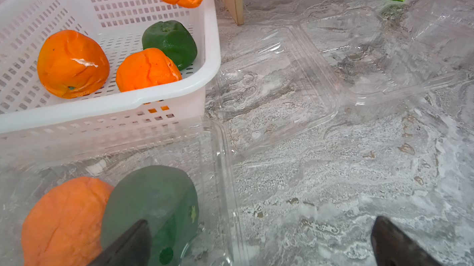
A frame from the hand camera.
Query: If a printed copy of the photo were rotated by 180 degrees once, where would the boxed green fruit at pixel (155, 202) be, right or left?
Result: right
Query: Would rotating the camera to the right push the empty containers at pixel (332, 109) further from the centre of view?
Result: no
